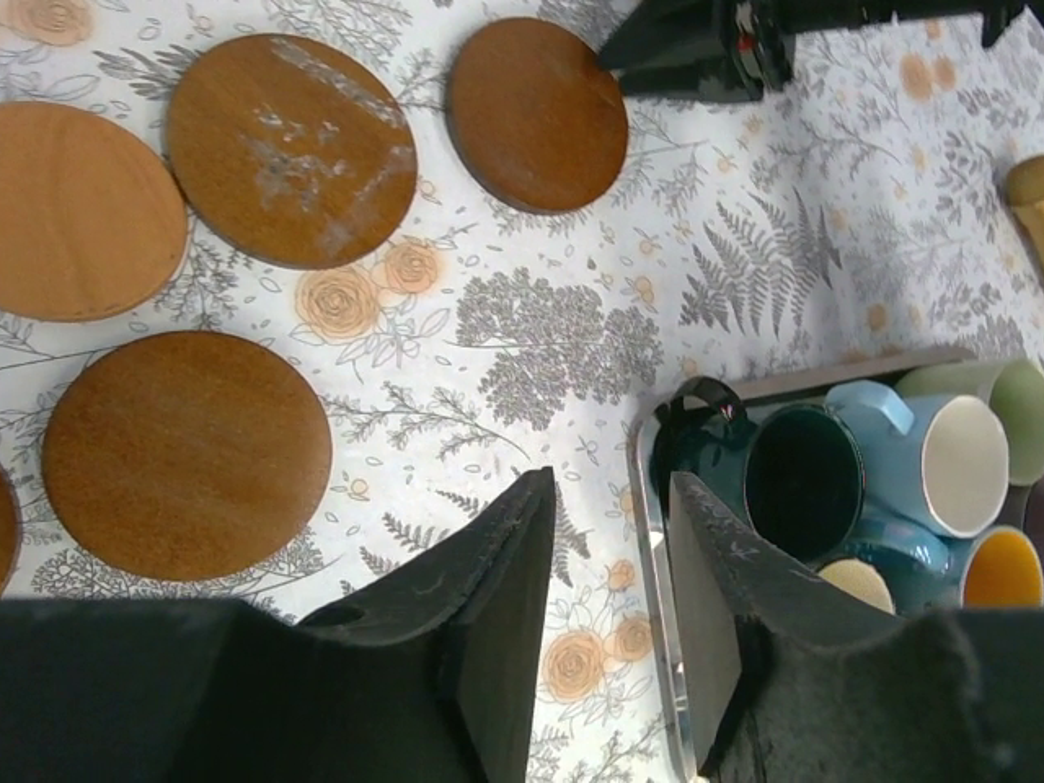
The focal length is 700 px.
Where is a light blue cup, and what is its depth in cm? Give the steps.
Position in the image: (933, 447)
Opposite edges: (906, 516), (923, 396)
Apparent size = √((923 − 906)² + (516 − 396)²) = 121 px
Actual size ≈ 7.0 cm
Distance from the camera = focal length × actual size ÷ apparent size = 700 × 7.0 ÷ 121 = 40.5 cm
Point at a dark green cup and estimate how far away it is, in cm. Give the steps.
Position in the image: (780, 465)
Opposite edges: (662, 406), (860, 509)
Apparent size = √((860 − 662)² + (509 − 406)²) = 223 px
Actual size ≈ 12.8 cm
Distance from the camera = focal length × actual size ÷ apparent size = 700 × 12.8 ÷ 223 = 40.2 cm
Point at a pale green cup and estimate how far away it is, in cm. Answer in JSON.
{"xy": [1010, 384], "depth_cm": 51.1}
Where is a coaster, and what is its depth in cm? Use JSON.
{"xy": [291, 139], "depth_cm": 32.6}
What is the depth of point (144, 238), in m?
0.300
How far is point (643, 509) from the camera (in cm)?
42.1
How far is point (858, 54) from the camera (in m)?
0.542
